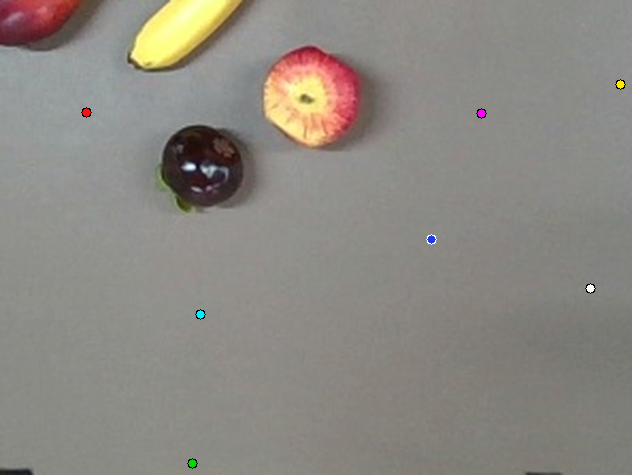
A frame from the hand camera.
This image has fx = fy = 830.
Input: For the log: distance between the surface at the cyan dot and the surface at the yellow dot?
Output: 0.367 m.
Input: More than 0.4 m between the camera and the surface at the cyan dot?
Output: Yes.
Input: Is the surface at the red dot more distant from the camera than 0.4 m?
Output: Yes.
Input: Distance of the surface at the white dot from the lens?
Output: 0.627 m.
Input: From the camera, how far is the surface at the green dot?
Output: 0.681 m.
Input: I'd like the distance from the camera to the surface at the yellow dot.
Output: 0.603 m.
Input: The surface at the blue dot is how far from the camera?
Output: 0.635 m.
